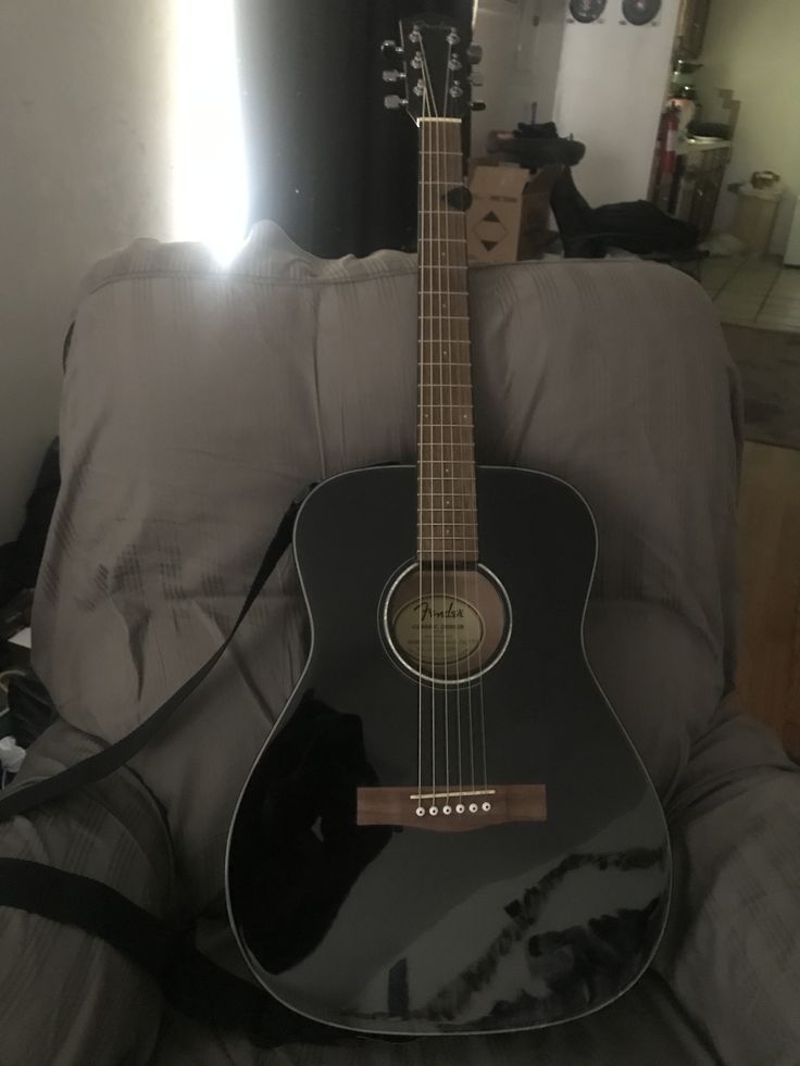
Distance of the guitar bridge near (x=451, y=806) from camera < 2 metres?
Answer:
Yes
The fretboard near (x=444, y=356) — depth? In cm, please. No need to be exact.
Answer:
Approximately 125 centimetres.
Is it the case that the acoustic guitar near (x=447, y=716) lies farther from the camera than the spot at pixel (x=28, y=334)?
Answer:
No
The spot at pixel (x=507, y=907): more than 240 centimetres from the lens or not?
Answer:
No
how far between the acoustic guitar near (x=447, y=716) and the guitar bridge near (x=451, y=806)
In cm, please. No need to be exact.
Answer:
Close to 9 centimetres.
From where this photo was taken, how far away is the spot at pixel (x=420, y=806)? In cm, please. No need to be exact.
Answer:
About 113 centimetres.
